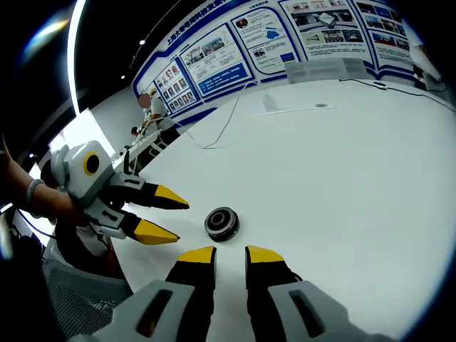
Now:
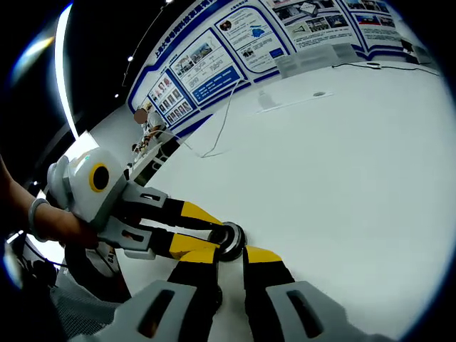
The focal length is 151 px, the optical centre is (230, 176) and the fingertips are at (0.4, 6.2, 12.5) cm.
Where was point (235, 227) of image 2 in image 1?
[231, 212]
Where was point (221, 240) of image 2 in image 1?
[217, 222]
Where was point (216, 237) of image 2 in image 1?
[212, 220]
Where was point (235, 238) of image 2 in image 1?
[230, 221]
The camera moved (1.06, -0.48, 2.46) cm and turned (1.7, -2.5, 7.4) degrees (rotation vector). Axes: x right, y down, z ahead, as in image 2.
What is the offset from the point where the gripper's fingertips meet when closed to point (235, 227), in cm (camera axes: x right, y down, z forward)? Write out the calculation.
Match in image 1: (231, 212)
Lens distortion: too large to triangulate
Depth ≈ 15.1 cm
Right of the camera ≈ 0.5 cm
Down from the camera ≈ 5.4 cm
Offset = (right, down, depth) - fingertips = (0.5, 5.4, 15.1) - (0.4, 6.2, 12.5) = (0.1, -0.8, 2.6) cm
Is that point where the fingertips would close? no
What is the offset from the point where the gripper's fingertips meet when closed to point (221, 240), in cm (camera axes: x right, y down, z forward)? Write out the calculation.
Match in image 1: (217, 222)
Lens distortion: too large to triangulate
Depth ≈ 14.4 cm
Right of the camera ≈ -0.9 cm
Down from the camera ≈ 6.6 cm
Offset = (right, down, depth) - fingertips = (-0.9, 6.6, 14.4) - (0.4, 6.2, 12.5) = (-1.3, 0.4, 1.9) cm
Is that point where the fingertips would close? no
